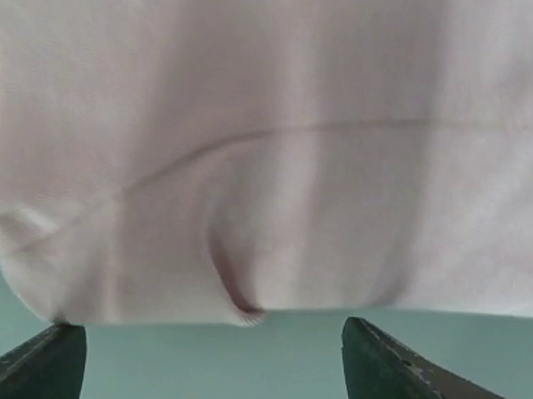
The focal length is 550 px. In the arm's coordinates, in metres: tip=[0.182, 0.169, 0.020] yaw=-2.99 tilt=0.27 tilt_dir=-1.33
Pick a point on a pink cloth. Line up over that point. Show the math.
Pink cloth: pixel (231, 118)
Where the gripper would land: (214, 300)
Error right in the image: about 0.004 m
Error up in the image: about 0.058 m
Image right, in the arm's axes = (cos(yaw), sin(yaw)) = (cos(-2.99), sin(-2.99)) = (-0.989, -0.151)
Image up, in the arm's axes = (-sin(yaw), cos(yaw)) = (0.151, -0.989)
Move = error right * image right + error up * image up = 0.004 * (-0.989, -0.151) + 0.058 * (0.151, -0.989) = (0.005, -0.058) m
Target = tip + move = (0.182, 0.169) + (0.005, -0.058) = (0.187, 0.111) m
Length of the move = sqrt(0.005^2 + (-0.058)^2) = 0.058 m
Lined up to begin with (within 0.02 m)? 0.058 >= 0.02, so no
